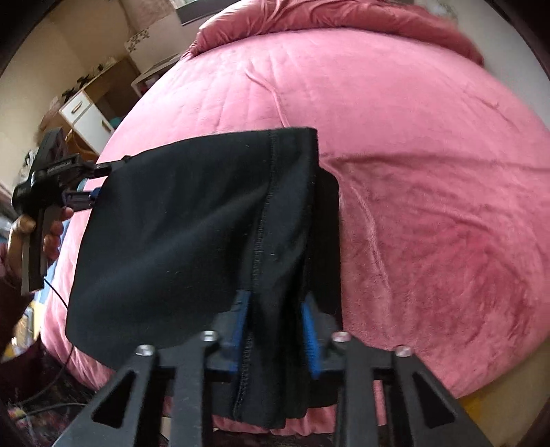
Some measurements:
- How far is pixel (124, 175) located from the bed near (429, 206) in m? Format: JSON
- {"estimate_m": 0.330}
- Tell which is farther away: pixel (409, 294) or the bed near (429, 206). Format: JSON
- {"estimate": "bed near (429, 206)"}
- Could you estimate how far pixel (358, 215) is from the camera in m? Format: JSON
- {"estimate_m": 0.183}
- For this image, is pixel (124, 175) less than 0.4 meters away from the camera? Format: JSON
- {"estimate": true}
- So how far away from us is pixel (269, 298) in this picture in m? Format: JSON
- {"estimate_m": 0.113}
